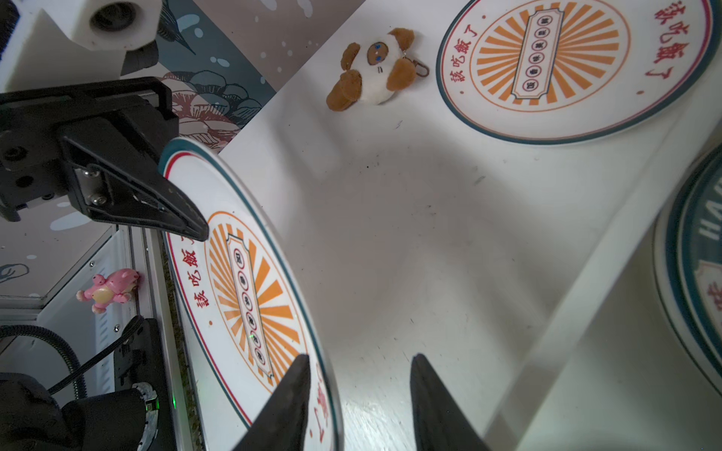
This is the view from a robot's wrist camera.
(1) Tell me the x, y, z offset in cm from the gripper's fingertips to the small plush toy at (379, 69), along camera axes x forward, y left, z up.
Solution: (15.2, -2.1, 18.9)
